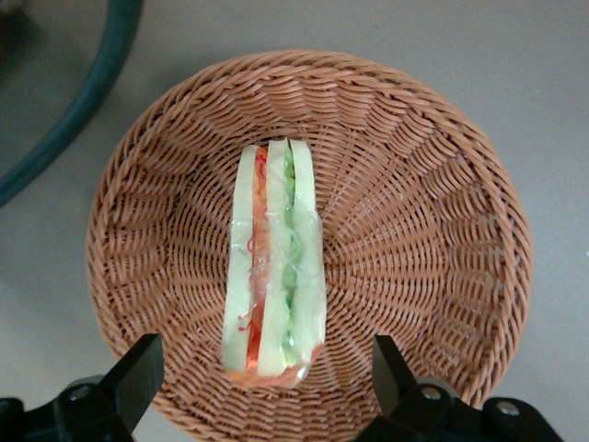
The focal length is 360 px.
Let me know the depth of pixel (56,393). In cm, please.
34.6cm
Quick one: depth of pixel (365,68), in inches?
7.9in
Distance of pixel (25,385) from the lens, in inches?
13.7in
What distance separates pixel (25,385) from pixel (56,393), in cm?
3.2cm
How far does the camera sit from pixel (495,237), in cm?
21.7cm
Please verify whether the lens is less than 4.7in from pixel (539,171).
no
